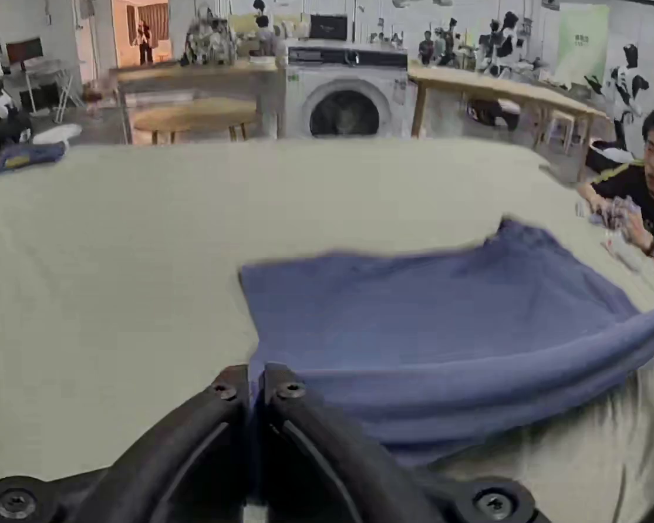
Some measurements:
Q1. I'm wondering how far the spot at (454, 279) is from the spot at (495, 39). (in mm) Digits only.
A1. 4710

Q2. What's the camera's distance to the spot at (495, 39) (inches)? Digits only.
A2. 139.2

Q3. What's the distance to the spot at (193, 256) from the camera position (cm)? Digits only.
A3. 49.3

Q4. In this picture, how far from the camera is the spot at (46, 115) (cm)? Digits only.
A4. 333.5

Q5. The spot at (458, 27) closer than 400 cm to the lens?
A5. no

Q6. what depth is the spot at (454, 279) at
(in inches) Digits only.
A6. 20.3

